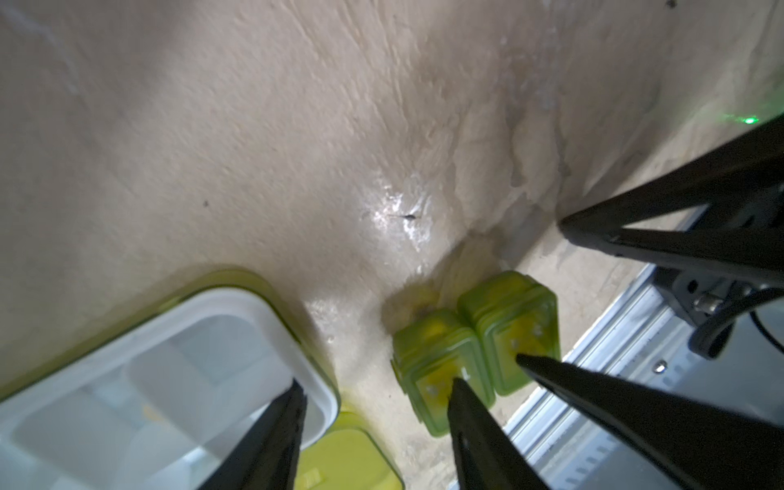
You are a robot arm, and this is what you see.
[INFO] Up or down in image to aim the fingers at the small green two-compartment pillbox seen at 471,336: up
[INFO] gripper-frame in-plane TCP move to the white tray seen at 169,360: 2.5 inches to the left, 0.7 inches up
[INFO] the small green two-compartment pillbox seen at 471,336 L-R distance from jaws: 1.2 inches to the right
